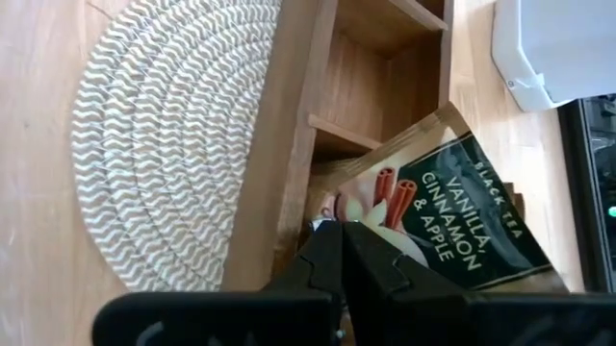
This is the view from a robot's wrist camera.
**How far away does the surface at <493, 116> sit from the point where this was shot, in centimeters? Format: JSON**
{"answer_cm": 28.0}

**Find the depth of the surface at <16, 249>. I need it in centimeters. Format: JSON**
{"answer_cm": 10.6}

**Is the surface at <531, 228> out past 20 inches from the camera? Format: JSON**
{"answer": false}

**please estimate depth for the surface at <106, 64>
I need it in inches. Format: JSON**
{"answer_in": 4.9}

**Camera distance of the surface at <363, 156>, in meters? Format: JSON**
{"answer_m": 0.112}

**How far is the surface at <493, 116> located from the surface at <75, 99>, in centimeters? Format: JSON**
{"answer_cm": 30.3}

